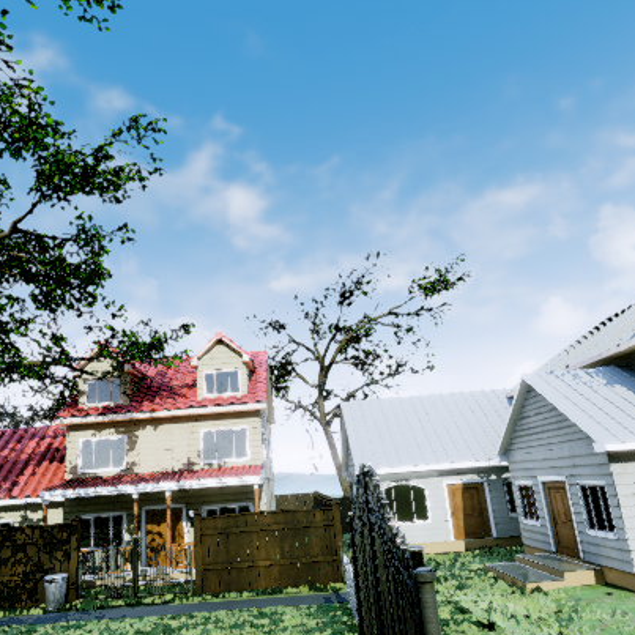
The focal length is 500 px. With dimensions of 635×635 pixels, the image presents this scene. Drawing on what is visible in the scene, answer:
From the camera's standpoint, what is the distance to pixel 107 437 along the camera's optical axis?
64.9ft

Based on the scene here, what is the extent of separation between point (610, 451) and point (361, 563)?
284 inches

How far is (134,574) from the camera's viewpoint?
14.7 meters

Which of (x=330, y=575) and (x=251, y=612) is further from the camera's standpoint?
(x=330, y=575)

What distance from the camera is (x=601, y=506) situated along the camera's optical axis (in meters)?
13.2

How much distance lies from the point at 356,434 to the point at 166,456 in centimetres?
812

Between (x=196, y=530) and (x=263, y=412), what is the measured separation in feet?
27.6

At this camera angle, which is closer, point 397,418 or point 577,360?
point 577,360

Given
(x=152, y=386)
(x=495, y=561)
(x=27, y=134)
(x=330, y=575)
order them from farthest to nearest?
1. (x=27, y=134)
2. (x=152, y=386)
3. (x=495, y=561)
4. (x=330, y=575)

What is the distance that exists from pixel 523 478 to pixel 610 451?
5009 mm

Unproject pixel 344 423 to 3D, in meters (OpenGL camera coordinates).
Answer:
(1.21, -5.30, -24.55)

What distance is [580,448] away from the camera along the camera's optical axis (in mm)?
13859

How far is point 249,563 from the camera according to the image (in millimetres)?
14961

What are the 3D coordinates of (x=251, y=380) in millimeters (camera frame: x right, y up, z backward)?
(-3011, -2901, -21965)

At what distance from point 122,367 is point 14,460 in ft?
22.8

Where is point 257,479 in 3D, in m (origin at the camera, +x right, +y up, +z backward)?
(-2.21, -5.91, -17.61)

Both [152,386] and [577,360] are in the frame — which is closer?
[577,360]

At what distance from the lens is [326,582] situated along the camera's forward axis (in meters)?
14.9

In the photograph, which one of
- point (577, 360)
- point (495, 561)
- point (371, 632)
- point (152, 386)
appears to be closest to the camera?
point (371, 632)

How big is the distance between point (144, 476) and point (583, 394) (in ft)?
50.1

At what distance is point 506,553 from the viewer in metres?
18.5

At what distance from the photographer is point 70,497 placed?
17159mm

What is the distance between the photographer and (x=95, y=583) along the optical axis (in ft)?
53.4
